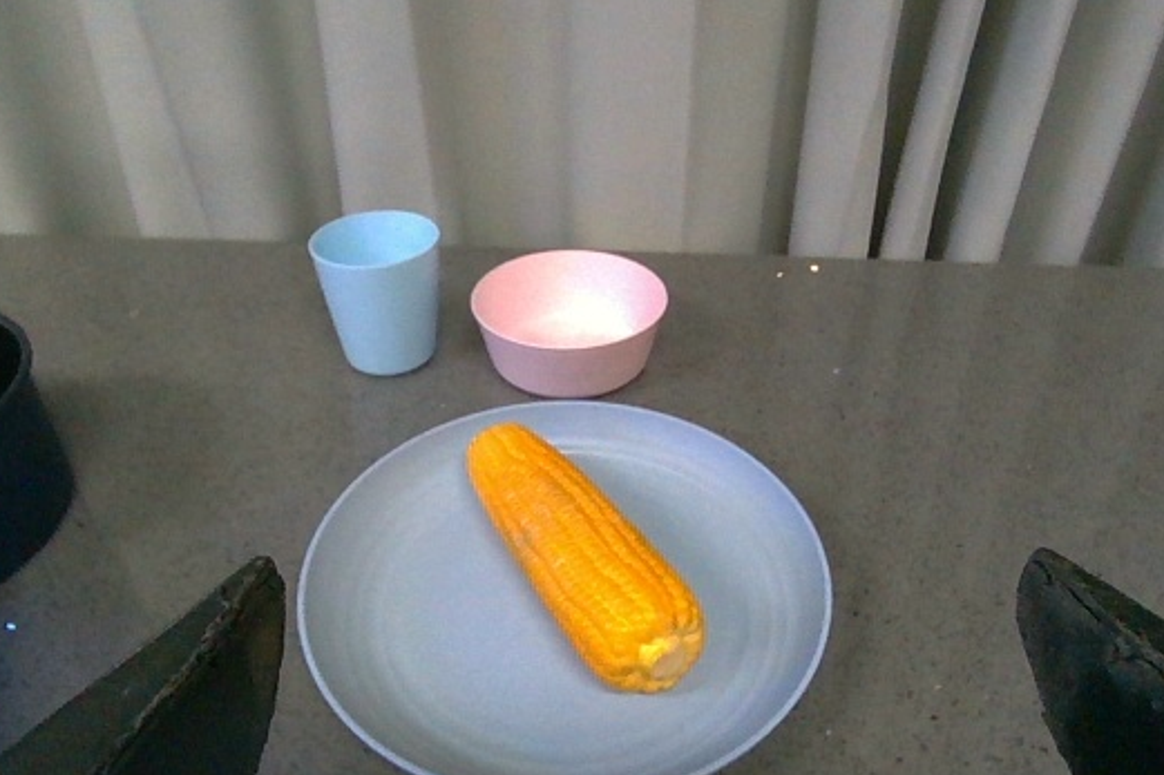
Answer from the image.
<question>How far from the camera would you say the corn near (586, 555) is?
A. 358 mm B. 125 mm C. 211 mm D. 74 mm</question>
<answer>A</answer>
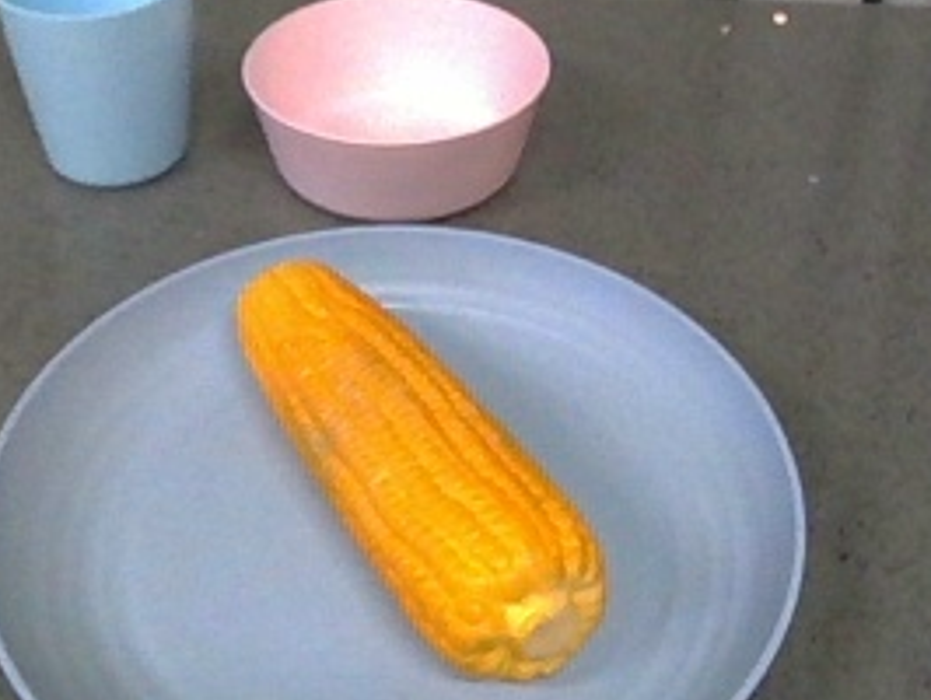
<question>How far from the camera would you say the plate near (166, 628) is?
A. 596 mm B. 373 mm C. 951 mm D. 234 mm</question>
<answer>B</answer>
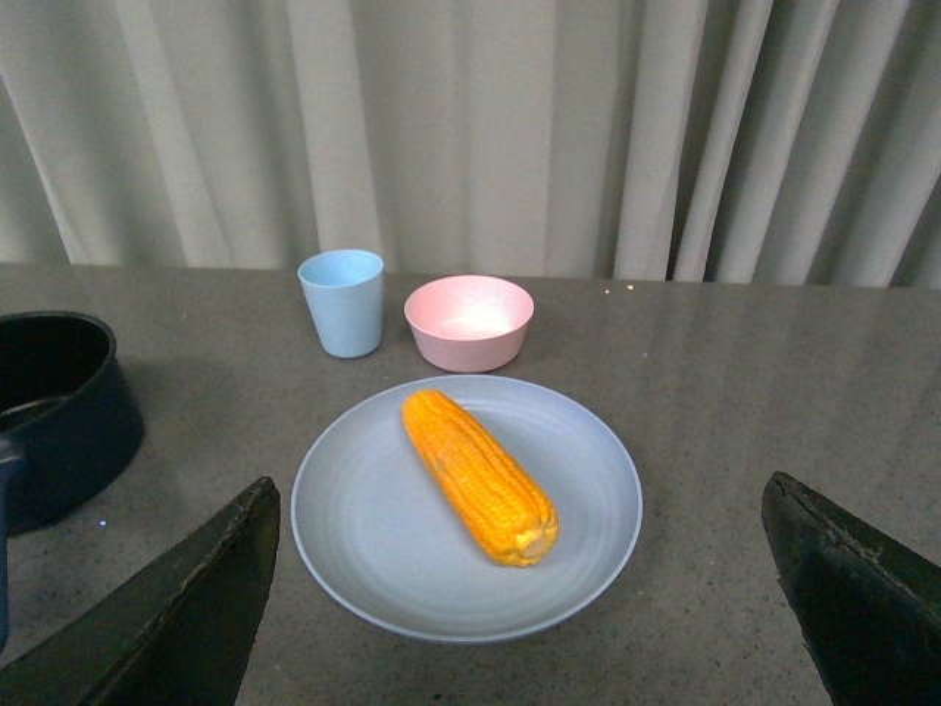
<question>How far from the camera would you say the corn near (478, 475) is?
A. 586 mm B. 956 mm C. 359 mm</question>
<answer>C</answer>
